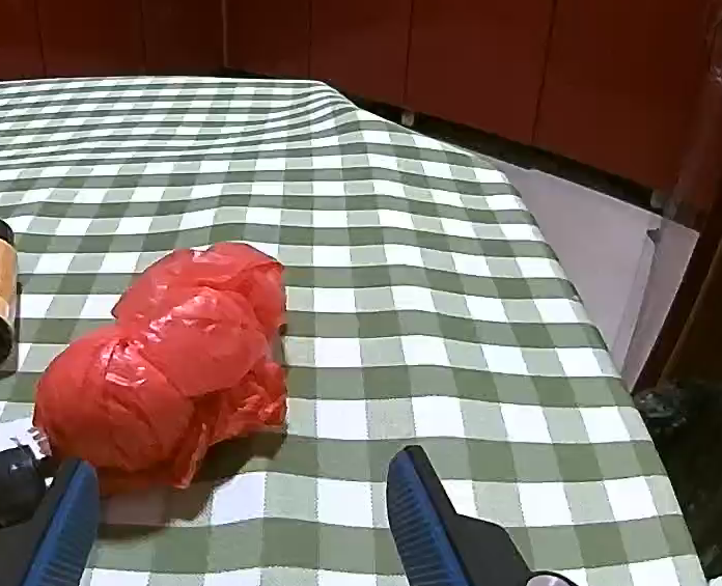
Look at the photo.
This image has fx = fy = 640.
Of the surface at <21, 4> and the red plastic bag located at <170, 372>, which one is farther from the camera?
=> The surface at <21, 4>
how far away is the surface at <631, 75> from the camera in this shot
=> Around 1452 millimetres
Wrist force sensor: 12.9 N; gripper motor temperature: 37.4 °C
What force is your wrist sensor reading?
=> 12.9 N
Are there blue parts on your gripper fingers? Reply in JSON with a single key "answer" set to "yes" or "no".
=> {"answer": "yes"}
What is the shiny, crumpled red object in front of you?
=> It is a plastic bag that looks wrapped around something.
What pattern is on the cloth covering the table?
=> It has a green and white checked pattern.
